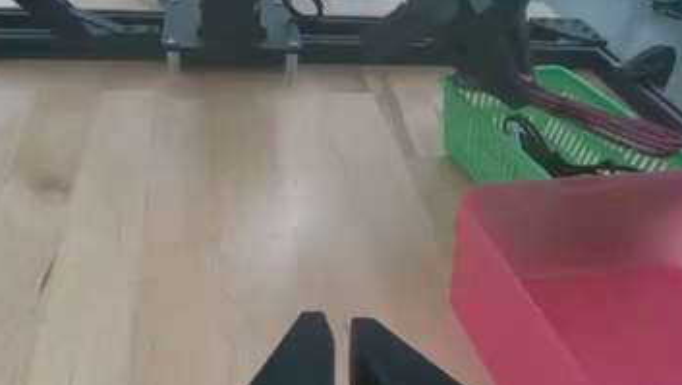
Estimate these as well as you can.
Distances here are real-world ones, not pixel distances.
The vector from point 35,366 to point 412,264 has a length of 21.8 cm.
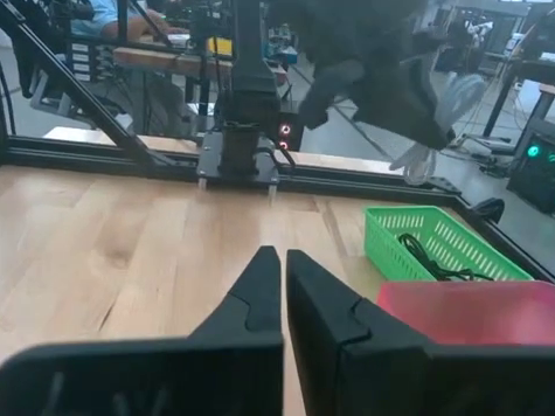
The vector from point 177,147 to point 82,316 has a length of 41.7 cm.
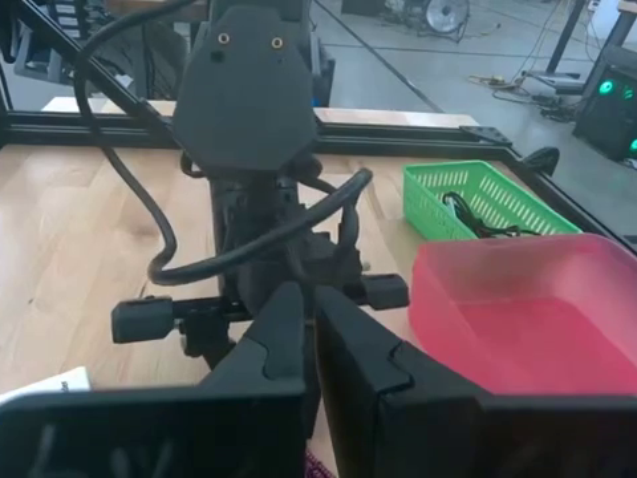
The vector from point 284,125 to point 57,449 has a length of 17.3 cm.
